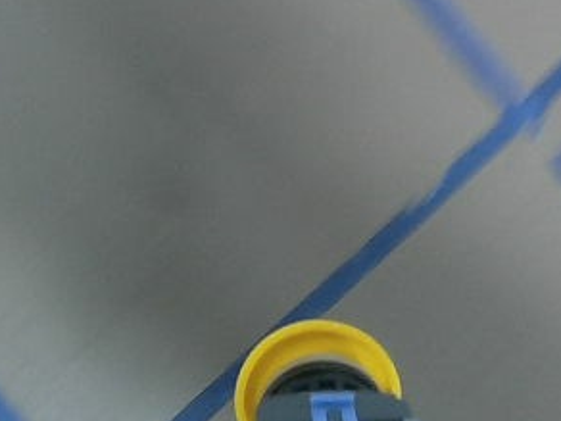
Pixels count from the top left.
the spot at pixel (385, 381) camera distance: 196 millimeters.
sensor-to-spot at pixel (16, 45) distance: 358 millimeters.
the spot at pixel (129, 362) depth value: 351 millimeters.
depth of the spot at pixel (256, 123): 366 millimeters.
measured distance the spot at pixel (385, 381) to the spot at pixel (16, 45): 232 millimeters.
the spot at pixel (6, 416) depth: 345 millimeters.
